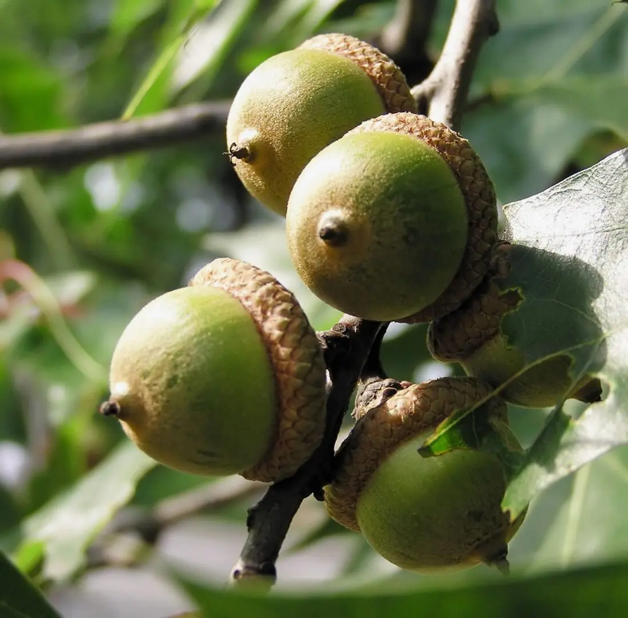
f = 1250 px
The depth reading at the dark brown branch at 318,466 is 0.130 metres.
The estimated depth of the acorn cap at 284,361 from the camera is 0.124 metres.
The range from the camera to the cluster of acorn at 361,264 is 0.123 metres.
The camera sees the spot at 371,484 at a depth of 0.130 metres.
